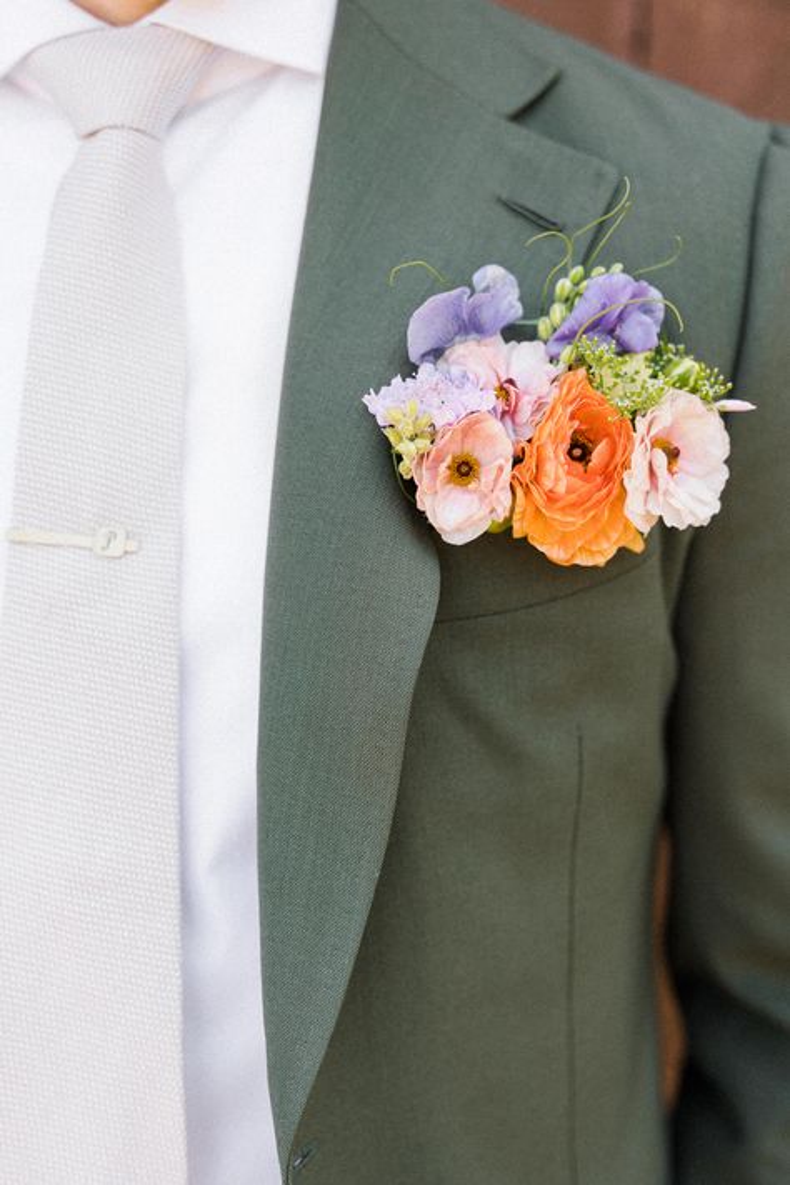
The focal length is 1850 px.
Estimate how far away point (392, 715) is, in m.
0.593
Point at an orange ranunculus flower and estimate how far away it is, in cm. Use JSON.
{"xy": [575, 479], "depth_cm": 58.8}
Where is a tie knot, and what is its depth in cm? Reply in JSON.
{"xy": [120, 77], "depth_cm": 63.6}
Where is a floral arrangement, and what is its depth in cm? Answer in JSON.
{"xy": [557, 414], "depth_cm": 58.6}
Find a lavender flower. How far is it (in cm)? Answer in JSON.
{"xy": [430, 397], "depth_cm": 58.5}
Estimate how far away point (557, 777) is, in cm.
65.7
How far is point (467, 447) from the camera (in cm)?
58.7
